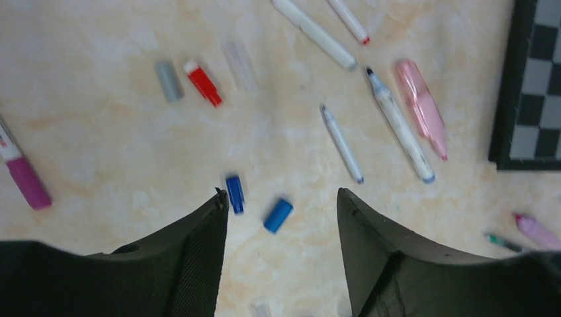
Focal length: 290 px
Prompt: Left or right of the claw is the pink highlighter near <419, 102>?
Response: right

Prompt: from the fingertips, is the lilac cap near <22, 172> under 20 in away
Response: yes

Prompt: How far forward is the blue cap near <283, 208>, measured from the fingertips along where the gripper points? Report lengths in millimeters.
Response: 53 mm

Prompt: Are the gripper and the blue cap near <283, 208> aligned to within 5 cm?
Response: no

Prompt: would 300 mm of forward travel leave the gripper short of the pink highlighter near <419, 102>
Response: no

